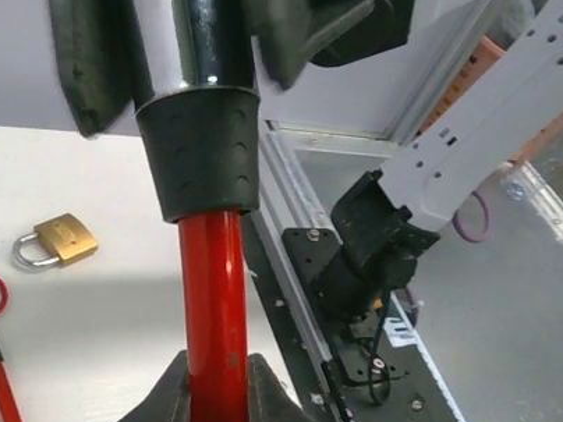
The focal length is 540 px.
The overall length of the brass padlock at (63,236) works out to 7.0 cm.
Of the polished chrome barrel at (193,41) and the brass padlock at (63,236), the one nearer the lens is the polished chrome barrel.
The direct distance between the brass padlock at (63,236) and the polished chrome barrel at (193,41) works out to 42.4 cm.
